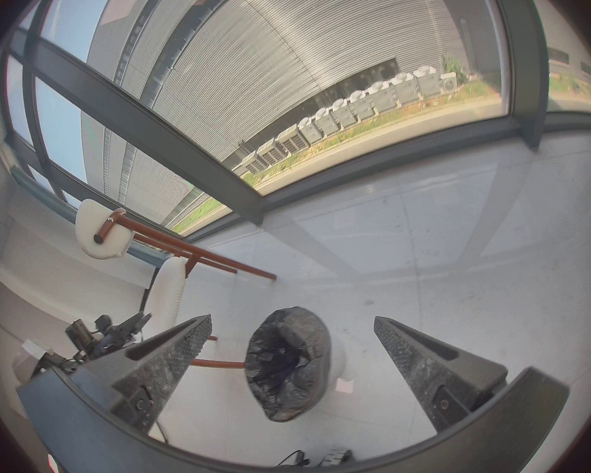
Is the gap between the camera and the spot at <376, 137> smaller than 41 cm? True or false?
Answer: False.
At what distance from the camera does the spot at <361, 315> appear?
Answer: About 51.8 cm.
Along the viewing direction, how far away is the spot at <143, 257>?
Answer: About 196.6 cm.
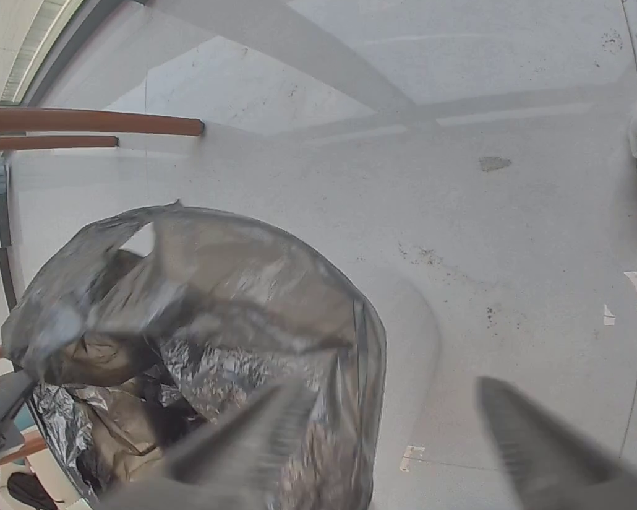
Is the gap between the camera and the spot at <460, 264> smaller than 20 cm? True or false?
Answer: False.
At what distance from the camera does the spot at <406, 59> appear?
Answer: About 30.7 cm.
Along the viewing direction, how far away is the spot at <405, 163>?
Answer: About 33.2 cm.
